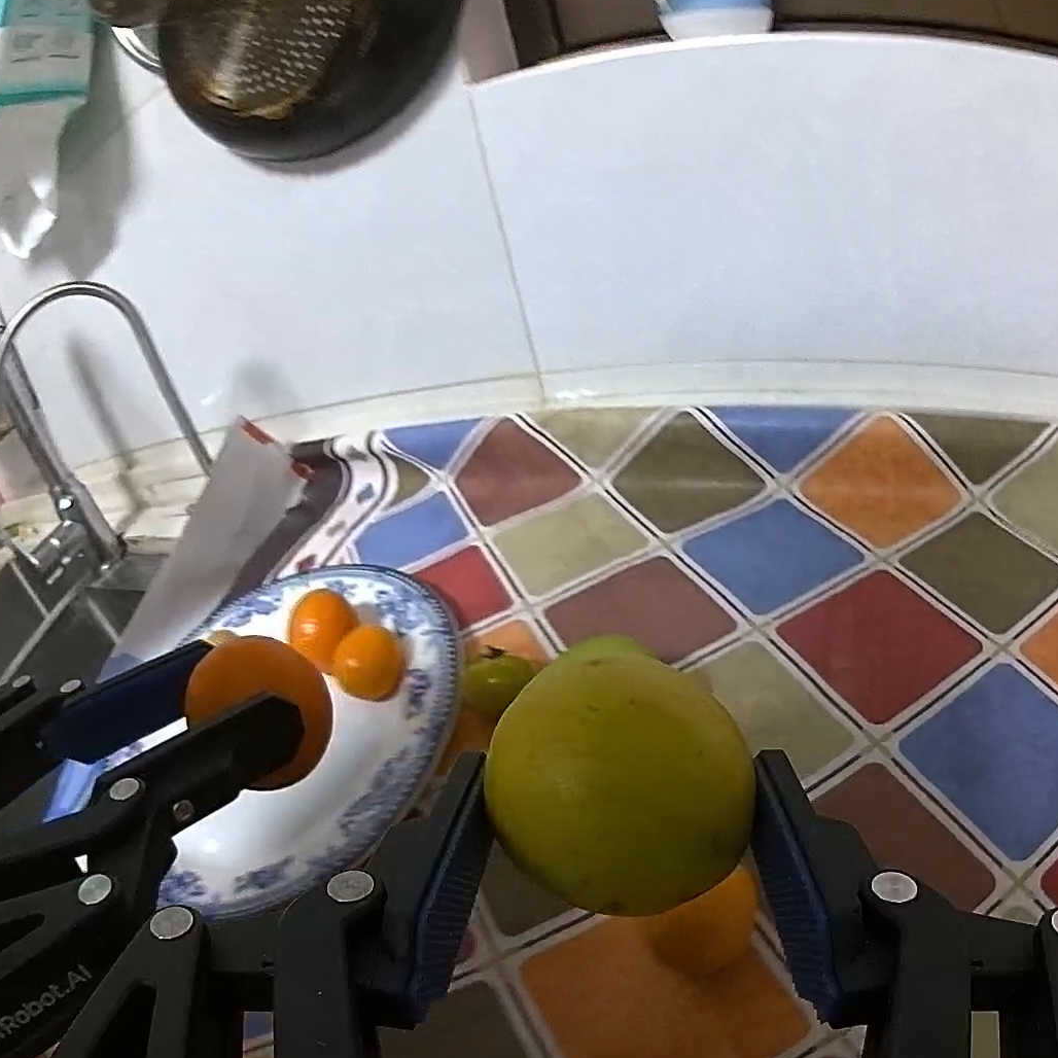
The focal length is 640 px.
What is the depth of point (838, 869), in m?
0.082
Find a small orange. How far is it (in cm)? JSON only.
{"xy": [367, 664], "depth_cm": 26.6}
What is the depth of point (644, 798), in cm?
9.7
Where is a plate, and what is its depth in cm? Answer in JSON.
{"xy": [253, 854], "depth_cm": 21.7}
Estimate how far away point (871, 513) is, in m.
0.319
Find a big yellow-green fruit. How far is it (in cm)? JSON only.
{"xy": [620, 775], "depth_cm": 9.7}
